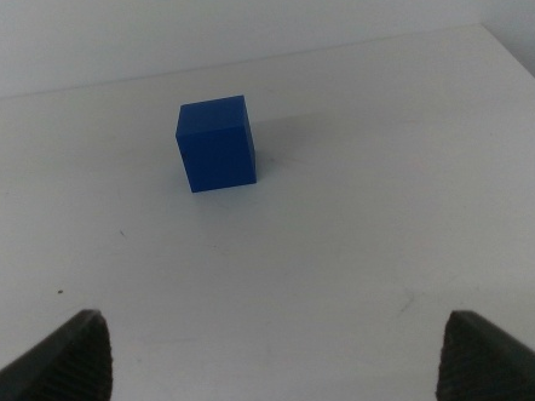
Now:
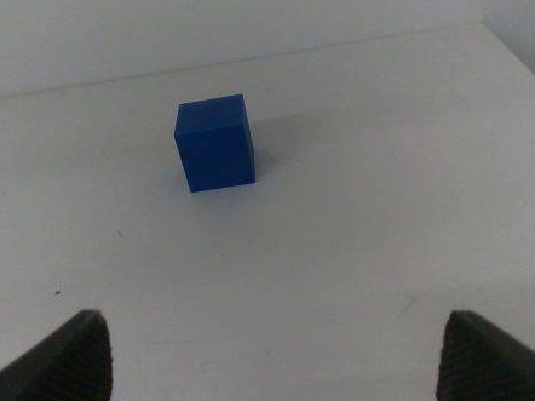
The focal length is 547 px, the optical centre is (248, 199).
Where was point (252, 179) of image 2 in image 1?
[253, 180]
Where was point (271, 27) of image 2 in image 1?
[272, 28]
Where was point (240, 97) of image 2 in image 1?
[241, 98]
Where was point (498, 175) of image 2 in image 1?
[497, 175]
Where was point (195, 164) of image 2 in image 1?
[196, 164]
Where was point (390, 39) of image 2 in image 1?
[390, 40]
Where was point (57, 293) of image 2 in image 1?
[59, 292]
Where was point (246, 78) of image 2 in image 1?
[247, 79]
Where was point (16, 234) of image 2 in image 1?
[18, 234]
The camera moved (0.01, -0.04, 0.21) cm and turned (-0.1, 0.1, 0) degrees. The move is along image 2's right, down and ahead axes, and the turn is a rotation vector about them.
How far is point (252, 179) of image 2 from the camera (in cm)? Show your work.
Same point in image 1: (253, 180)
Lens distortion: small
Corrected for the turn = (253, 180) rotated by (0.1, -0.1, 0) degrees = (252, 179)
Parallax in x = 252 - 252 = 0 px, too small to triangulate
Estimated depth ≈ 42.0 cm
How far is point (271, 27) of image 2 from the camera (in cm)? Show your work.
Same point in image 1: (272, 28)
Lens distortion: small
Corrected for the turn = (272, 28) rotated by (0.1, -0.1, 0) degrees = (271, 27)
Parallax in x = 271 - 271 = 0 px, too small to triangulate
Estimated depth ≈ 61.1 cm
